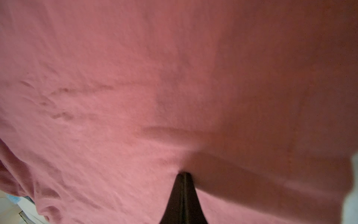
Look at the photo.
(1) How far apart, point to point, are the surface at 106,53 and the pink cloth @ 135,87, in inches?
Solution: 1.0 in
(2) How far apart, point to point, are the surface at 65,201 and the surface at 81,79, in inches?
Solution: 8.2 in
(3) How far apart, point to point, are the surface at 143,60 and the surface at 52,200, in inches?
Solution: 11.4 in
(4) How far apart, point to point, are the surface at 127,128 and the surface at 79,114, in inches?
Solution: 2.1 in
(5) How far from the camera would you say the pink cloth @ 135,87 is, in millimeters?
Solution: 79 mm
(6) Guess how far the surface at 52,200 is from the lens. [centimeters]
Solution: 20.6 cm
